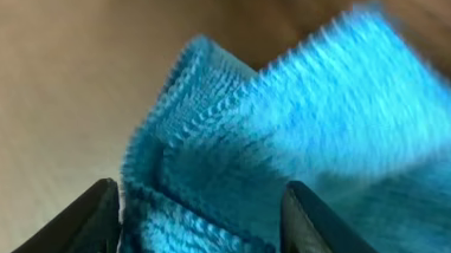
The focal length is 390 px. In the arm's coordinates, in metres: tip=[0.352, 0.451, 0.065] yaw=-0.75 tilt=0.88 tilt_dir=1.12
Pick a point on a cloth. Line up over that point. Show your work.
Cloth: pixel (446, 177)
Going straight down, the gripper lands at: (202, 212)
Offset right in the image: about 0.071 m
Offset up in the image: about 0.013 m
Image right, in the arm's axes = (cos(yaw), sin(yaw)) = (cos(-0.75), sin(-0.75)) = (0.732, -0.682)
Image up, in the arm's axes = (-sin(yaw), cos(yaw)) = (0.682, 0.732)
Move = offset right * image right + offset up * image up = 0.071 * (0.732, -0.682) + 0.013 * (0.682, 0.732) = (0.061, -0.039) m
Goal = tip + move = (0.352, 0.451) + (0.061, -0.039) = (0.413, 0.412) m
Distance to move = sqrt(0.061^2 + (-0.039)^2) = 0.072 m
Lined up before moving (within 0.02 m)? 0.072 >= 0.02, so no
